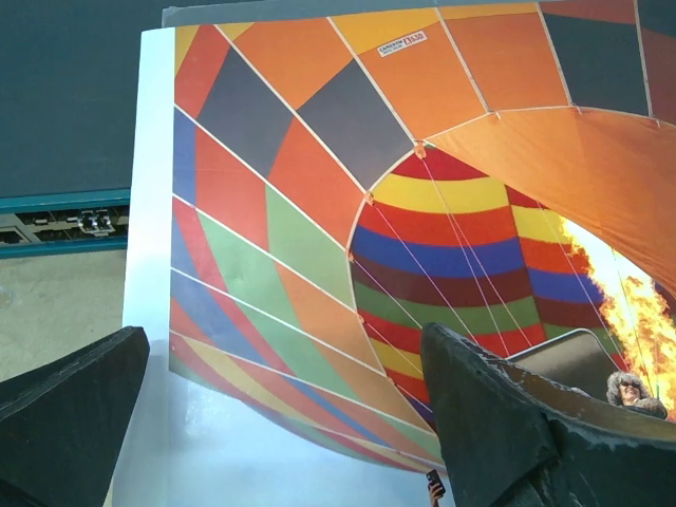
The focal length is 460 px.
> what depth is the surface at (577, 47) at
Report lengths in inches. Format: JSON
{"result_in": 8.5}
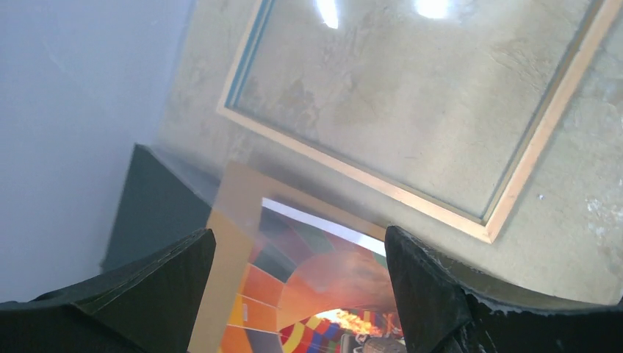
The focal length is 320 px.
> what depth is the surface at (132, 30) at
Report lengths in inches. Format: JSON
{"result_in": 20.4}
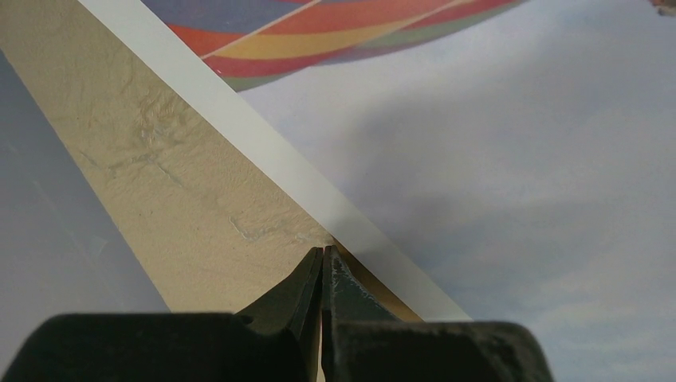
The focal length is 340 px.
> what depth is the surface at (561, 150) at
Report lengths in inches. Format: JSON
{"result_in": 4.2}
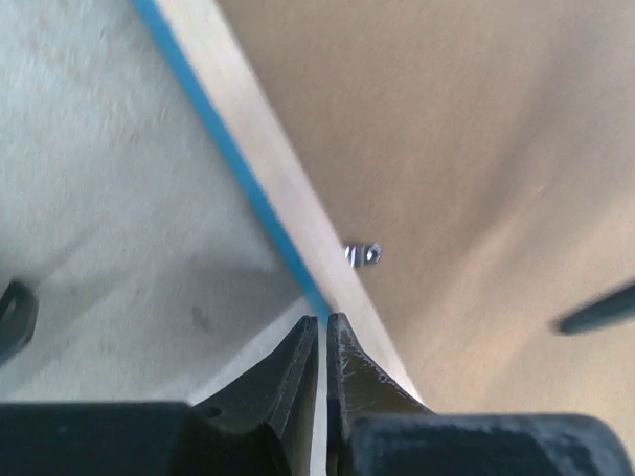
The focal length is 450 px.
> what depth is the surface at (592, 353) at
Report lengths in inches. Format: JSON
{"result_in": 10.1}
